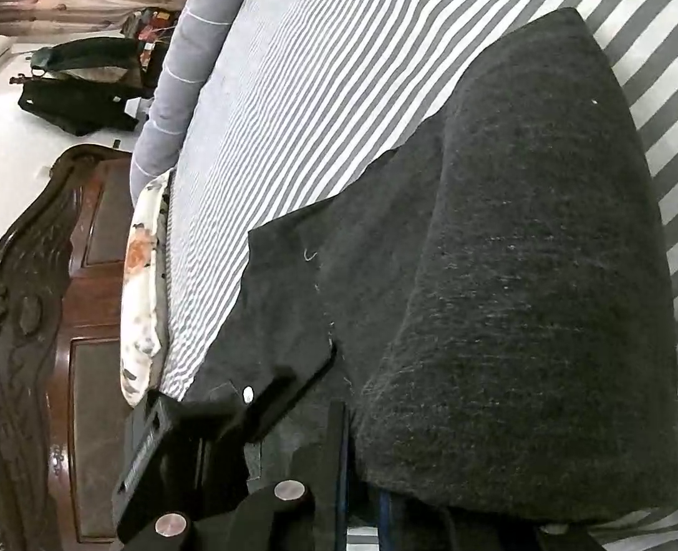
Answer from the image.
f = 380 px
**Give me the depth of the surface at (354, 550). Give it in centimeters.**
20.0 cm

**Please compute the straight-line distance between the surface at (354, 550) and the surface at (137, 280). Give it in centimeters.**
83.1 cm

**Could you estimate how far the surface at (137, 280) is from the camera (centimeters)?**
84.3 cm

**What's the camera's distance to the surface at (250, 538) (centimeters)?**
5.8 cm

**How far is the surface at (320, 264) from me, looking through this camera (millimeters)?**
255 mm

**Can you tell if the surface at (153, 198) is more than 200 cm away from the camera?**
no

